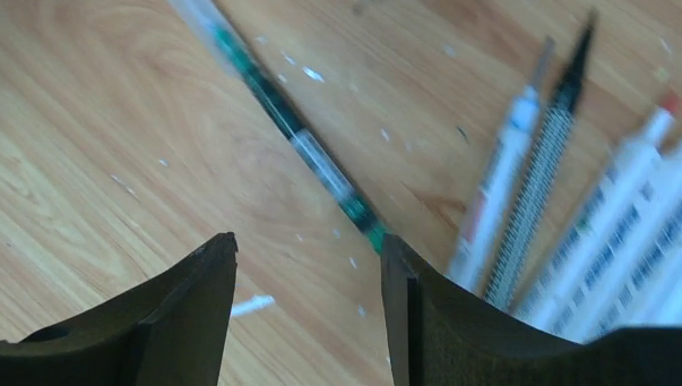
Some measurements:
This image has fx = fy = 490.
The spot at (631, 229) closer than the spot at (273, 384)?
Answer:
Yep
What's the z-distance of the spot at (149, 19) from the camera, in meters?
Answer:
0.208 meters
I need to know if the spot at (235, 44) is closer than 0.27 meters to the camera.
Answer:
Yep
Report the depth value at the spot at (25, 53). Give it in meters.
Answer:
0.222 meters
